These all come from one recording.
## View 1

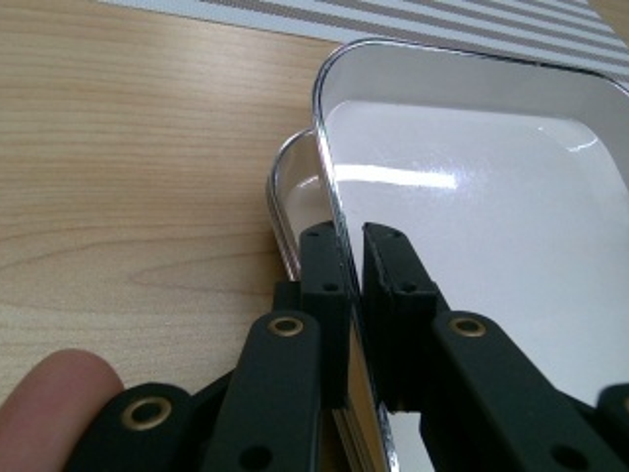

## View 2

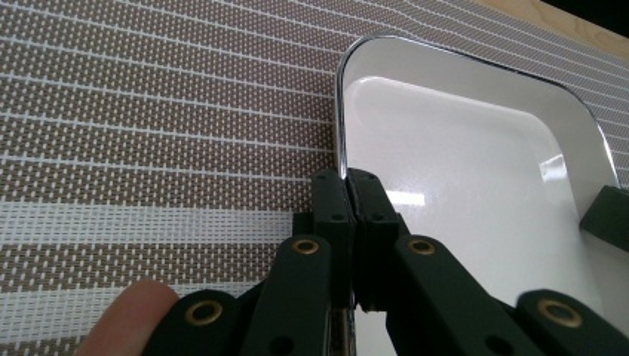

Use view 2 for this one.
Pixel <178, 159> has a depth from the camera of 10.6 centimetres.
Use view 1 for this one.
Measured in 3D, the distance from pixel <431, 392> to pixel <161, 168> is 11.7 centimetres.
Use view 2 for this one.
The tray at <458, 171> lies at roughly 15.4 centimetres from the camera.
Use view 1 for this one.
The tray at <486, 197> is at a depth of 16.7 centimetres.
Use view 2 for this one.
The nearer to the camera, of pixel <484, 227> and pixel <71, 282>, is pixel <71, 282>.
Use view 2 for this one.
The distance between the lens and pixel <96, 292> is 8.5 centimetres.
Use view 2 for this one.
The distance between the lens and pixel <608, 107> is 25.5 centimetres.
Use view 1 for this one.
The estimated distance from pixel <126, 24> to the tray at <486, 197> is 16.7 centimetres.
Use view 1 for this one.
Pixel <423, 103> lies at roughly 17.7 centimetres from the camera.
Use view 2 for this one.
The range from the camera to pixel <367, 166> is 12.8 centimetres.
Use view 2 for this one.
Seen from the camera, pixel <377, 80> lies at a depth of 15.7 centimetres.
